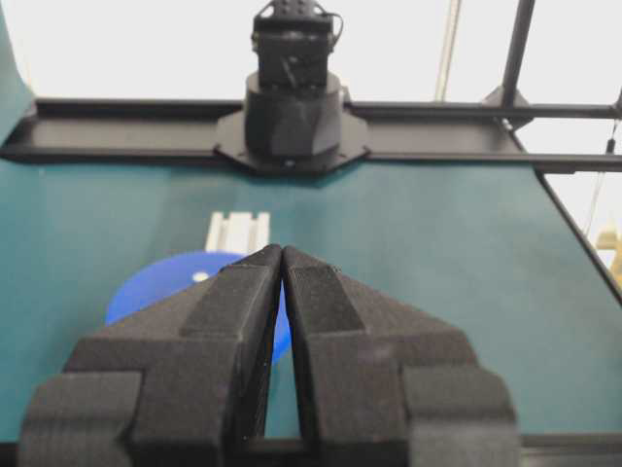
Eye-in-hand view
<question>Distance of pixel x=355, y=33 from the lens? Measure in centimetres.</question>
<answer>114.4 cm</answer>
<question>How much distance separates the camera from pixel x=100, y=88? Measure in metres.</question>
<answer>1.156 m</answer>
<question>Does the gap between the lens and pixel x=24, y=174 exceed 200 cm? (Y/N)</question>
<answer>N</answer>
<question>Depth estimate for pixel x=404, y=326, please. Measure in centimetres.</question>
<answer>9.9 cm</answer>
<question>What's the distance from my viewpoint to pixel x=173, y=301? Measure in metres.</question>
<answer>0.114 m</answer>
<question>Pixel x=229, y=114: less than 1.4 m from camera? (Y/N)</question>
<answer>Y</answer>
